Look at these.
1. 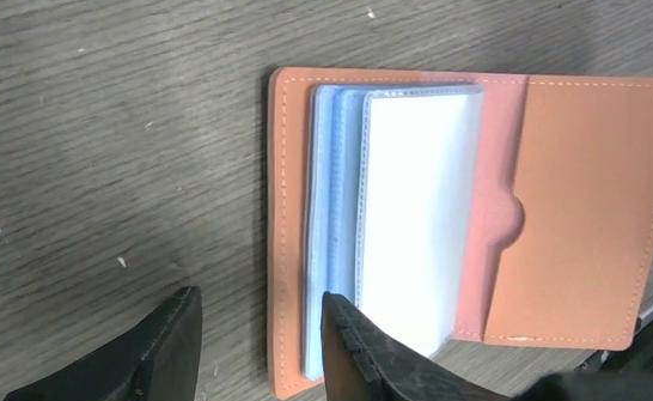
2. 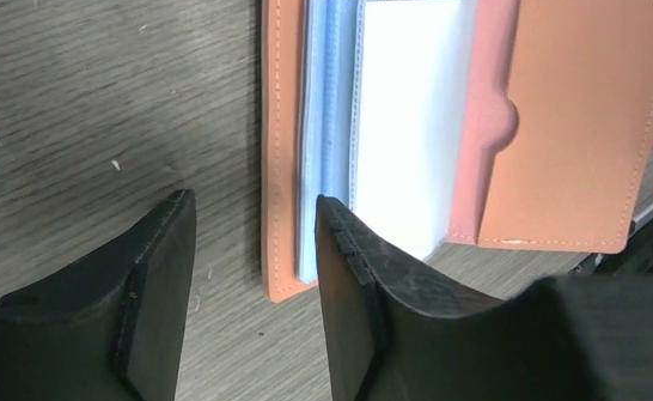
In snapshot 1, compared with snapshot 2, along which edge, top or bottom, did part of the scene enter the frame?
top

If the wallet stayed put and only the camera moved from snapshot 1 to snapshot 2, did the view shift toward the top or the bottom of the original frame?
the bottom

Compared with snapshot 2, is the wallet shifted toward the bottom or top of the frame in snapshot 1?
bottom

